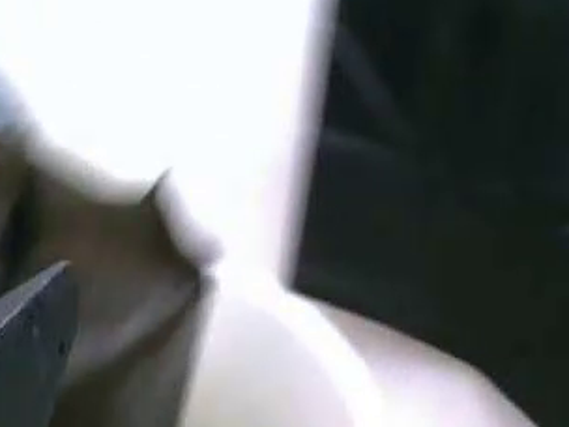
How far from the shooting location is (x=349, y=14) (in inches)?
19.18

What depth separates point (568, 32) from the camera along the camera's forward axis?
39.4cm

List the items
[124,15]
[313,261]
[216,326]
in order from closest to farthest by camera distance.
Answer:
[216,326]
[313,261]
[124,15]

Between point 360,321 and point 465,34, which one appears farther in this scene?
point 360,321

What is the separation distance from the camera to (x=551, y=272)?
0.41 metres

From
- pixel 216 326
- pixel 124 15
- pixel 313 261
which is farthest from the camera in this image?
pixel 124 15

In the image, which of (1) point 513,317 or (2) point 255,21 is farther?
(2) point 255,21

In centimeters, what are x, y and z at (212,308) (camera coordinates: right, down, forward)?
(-4.9, 4.8, 40.9)

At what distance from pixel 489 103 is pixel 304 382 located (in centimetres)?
19.6

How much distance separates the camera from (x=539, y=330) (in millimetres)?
421

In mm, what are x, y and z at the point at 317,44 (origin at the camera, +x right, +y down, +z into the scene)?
(29, -113, 559)

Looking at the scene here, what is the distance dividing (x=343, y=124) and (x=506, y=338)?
0.18m

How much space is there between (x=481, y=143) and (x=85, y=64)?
1.732 feet

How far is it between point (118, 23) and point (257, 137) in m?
0.23

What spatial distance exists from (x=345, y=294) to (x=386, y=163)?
93 mm

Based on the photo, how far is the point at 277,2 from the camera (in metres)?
0.58

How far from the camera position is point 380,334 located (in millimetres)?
546

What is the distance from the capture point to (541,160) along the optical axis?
41.0cm

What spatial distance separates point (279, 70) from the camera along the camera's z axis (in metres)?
0.59

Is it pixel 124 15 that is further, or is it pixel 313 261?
pixel 124 15

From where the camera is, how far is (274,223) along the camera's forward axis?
61.0cm

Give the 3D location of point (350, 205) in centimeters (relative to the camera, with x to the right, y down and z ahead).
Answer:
(5.4, -0.5, 50.5)

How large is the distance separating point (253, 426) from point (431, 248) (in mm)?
174
